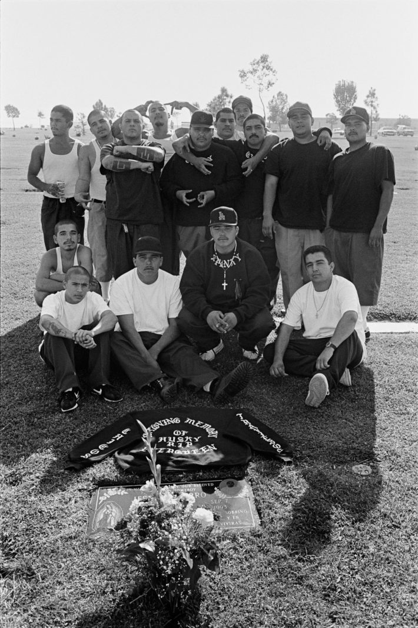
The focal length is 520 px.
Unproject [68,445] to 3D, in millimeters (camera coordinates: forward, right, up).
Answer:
(3908, -1060, -996)

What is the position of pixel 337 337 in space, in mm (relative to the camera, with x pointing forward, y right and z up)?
(4684, 1164, -213)

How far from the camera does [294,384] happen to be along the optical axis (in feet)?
16.0

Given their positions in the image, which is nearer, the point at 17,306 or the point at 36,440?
the point at 36,440

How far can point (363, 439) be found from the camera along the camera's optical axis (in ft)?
12.8

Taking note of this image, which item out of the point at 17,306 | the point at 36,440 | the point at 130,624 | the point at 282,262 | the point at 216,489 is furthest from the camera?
the point at 17,306

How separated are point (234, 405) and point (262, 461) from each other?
936 millimetres

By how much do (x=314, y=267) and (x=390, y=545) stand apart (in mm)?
2669

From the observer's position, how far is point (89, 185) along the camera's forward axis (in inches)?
239

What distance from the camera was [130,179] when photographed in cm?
552

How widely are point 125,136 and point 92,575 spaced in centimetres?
432

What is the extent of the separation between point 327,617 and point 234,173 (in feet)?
14.9

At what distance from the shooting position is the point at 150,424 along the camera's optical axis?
4.06 metres

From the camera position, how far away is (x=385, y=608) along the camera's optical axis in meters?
2.47

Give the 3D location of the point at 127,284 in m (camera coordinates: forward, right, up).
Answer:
(5.10, -0.80, 0.29)

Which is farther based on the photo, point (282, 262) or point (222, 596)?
point (282, 262)

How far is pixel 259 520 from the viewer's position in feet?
10.0

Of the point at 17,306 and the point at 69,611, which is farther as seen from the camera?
the point at 17,306

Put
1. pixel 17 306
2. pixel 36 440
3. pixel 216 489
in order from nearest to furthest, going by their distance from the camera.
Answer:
1. pixel 216 489
2. pixel 36 440
3. pixel 17 306

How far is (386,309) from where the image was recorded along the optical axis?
267 inches

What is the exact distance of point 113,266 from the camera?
597cm

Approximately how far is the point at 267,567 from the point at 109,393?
2287 mm

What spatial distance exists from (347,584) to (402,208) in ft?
48.3
